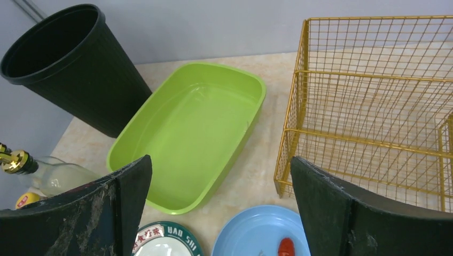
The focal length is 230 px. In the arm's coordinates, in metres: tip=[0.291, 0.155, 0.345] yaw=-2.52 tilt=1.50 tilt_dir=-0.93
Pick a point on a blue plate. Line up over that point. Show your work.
Blue plate: at (257, 234)
Spot straight below the gripper: (274, 246)
Offset right in the picture: about -0.028 m
Offset up in the picture: about 0.020 m
Picture right, in the arm's axes = (cos(yaw), sin(yaw)) = (cos(-2.52), sin(-2.52)) = (-0.813, -0.582)
Picture up, in the arm's axes = (-sin(yaw), cos(yaw)) = (0.582, -0.813)
Move = offset right * picture right + offset up * picture up = -0.028 * (-0.813, -0.582) + 0.020 * (0.582, -0.813) = (0.034, 0.000) m
Goal = tip + move = (0.291, 0.155) + (0.034, 0.000) = (0.325, 0.155) m
Length of the move = sqrt(0.034^2 + 0.000^2) = 0.034 m
Lined up before moving (within 0.02 m)? 0.034 >= 0.02, so no
